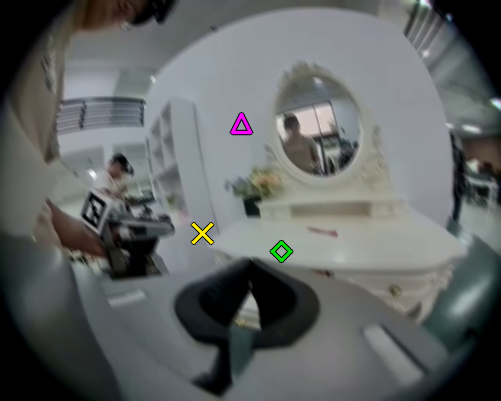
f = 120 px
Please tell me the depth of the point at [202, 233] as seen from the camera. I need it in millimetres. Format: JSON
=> {"result_mm": 1050}
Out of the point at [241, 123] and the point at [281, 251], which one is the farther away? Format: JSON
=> {"result": "point at [241, 123]"}
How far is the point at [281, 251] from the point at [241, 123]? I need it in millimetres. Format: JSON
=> {"result_mm": 816}
